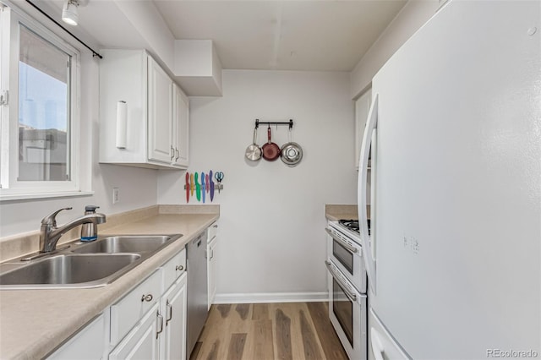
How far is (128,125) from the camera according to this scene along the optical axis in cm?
175

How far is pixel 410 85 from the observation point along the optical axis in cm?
77

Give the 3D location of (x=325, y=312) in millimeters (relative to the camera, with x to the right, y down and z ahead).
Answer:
(528, 1282, 2543)

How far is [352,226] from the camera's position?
1973 mm

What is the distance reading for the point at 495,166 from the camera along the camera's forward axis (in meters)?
0.48

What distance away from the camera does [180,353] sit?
1.53 metres

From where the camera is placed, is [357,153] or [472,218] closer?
[472,218]

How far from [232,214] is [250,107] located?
116cm

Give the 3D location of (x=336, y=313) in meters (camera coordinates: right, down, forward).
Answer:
(0.53, 1.06, 2.08)

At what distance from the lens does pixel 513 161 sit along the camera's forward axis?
0.45 meters

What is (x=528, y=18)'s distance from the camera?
0.42 meters

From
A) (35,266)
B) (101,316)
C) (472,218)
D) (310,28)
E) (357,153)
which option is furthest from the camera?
(357,153)

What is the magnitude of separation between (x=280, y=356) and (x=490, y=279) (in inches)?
71.4

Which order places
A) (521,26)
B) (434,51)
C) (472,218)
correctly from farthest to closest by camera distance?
(434,51)
(472,218)
(521,26)

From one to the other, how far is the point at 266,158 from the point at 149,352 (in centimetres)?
198

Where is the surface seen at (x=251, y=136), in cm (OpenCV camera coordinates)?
(-20, -47, 281)

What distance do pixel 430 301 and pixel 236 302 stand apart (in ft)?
7.95

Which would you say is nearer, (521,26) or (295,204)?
(521,26)

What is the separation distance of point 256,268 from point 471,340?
95.1 inches

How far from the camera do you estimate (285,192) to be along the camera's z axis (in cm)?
282

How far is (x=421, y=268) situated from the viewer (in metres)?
0.70

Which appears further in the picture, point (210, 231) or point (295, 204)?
point (295, 204)

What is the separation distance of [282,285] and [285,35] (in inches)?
94.5
